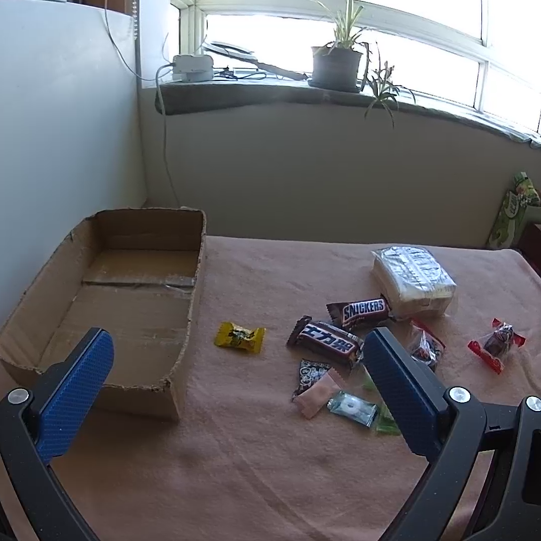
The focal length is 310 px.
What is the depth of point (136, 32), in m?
0.61
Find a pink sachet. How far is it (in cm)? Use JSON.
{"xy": [329, 385], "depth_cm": 24.6}
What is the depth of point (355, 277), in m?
0.39
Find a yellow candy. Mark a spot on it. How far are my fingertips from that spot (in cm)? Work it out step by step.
Where the fingertips would meet: pixel (239, 322), depth ≈ 13.1 cm
Yellow candy: pixel (232, 334), depth ≈ 30.1 cm
Ahead = object depth - fingertip depth = 30.1 - 13.1 = 17.0 cm
Right of the fingertips ≈ -0.7 cm
Down from the fingertips ≈ 5.9 cm
Total distance = sqrt(ahead^2 + right^2 + down^2) = sqrt(17.0^2 + (-0.7)^2 + 5.9^2) = 18.0 cm
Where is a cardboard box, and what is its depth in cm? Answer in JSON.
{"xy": [126, 273], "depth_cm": 37.7}
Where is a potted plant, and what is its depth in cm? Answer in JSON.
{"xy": [335, 60], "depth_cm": 66.5}
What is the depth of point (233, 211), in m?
0.85
